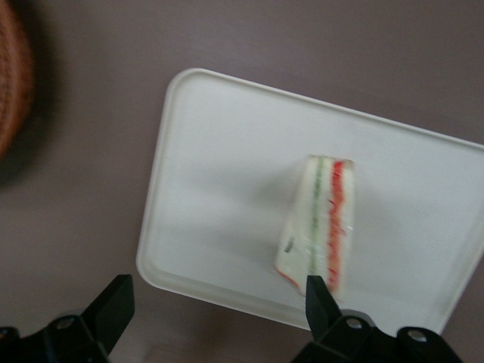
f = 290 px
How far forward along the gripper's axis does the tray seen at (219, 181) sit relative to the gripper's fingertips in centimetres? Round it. Roughly 18 cm.
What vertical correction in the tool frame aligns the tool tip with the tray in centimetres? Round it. 3 cm up.
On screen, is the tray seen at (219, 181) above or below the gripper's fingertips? Above.
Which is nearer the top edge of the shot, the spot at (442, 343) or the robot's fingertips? The robot's fingertips.
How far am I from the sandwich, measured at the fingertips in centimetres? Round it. Roughly 15 cm.
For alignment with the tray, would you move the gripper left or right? Left.
